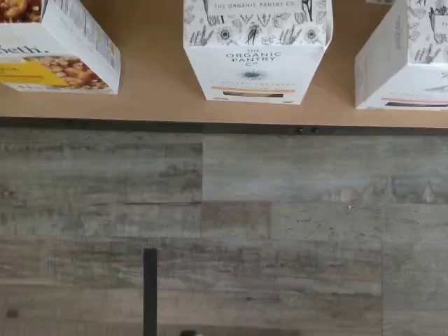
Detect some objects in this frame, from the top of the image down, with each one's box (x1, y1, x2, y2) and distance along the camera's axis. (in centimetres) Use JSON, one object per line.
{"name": "white patterned box", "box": [184, 0, 332, 104], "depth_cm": 36.2}
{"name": "white patterned box", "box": [355, 0, 448, 110], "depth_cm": 35.5}
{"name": "white yellow food box", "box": [0, 0, 121, 94], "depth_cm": 38.2}

